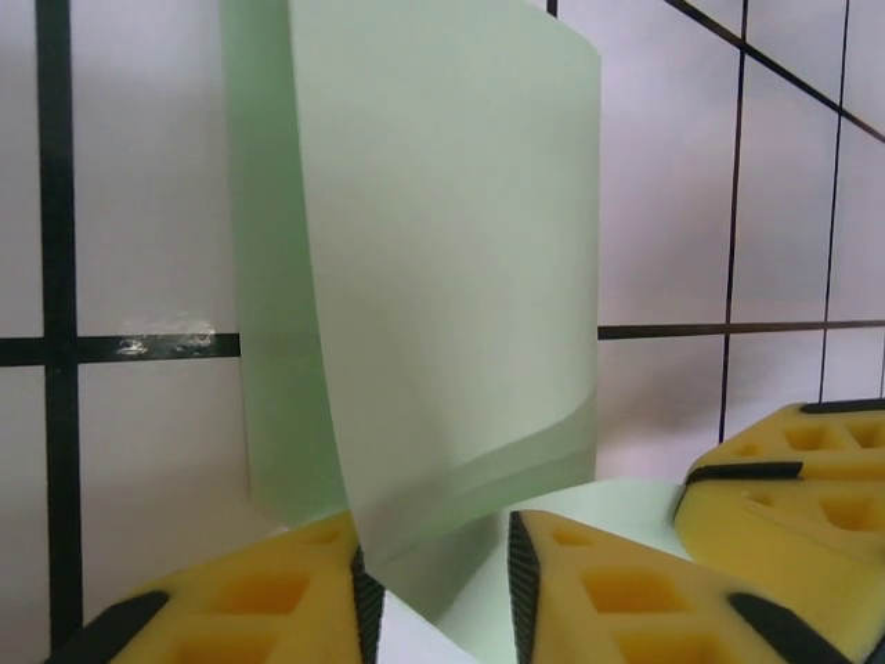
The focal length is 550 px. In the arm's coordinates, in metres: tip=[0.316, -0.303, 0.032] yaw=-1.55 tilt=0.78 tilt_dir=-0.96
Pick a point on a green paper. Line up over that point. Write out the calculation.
Green paper: pixel (293, 457)
Where the gripper would land: (445, 533)
Offset right in the picture: about -0.018 m
Offset up in the picture: about 0.011 m
Picture right, in the arm's axes = (cos(yaw), sin(yaw)) = (cos(-1.55), sin(-1.55)) = (0.021, -1.000)
Picture up, in the arm's axes = (-sin(yaw), cos(yaw)) = (1.000, 0.021)
Move = offset right * picture right + offset up * picture up = -0.018 * (0.021, -1.000) + 0.011 * (1.000, 0.021) = (0.011, 0.018) m
Target = tip + move = (0.316, -0.303) + (0.011, 0.018) = (0.327, -0.285) m
Length of the move = sqrt(0.011^2 + 0.018^2) = 0.021 m
Already lined up (within 0.02 m)? 0.021 >= 0.02, so no
